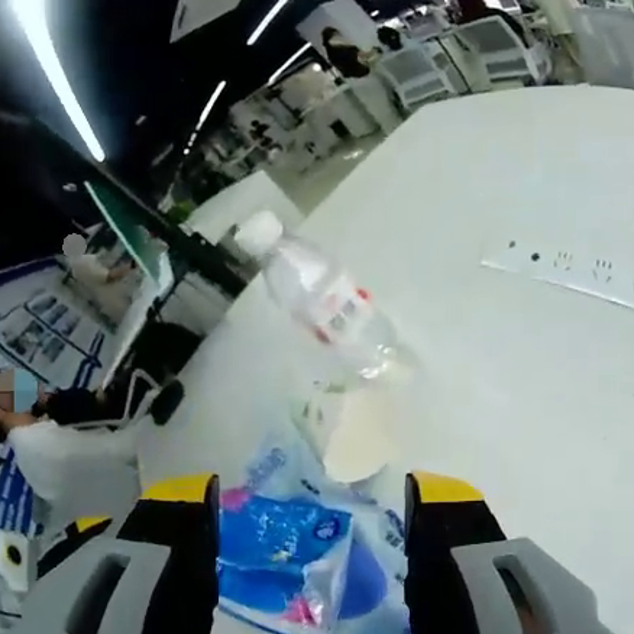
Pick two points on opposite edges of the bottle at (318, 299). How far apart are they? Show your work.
Physical size ≈ 5.0 cm
Edge pixels: (299, 322), (344, 270)
Size in the image = √((344 − 299)² + (322 − 270)²) = 69 px
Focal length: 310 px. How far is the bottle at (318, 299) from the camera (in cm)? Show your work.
Distance from the camera = focal length × physical size / size in the image = 310 × 5.0 / 69 = 22.5 cm
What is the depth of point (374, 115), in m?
2.71
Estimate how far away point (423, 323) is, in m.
0.28
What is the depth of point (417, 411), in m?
0.23
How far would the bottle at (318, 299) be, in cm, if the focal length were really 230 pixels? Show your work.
Distance from the camera = focal length × physical size / size in the image = 230 × 5.0 / 69 = 16.7 cm
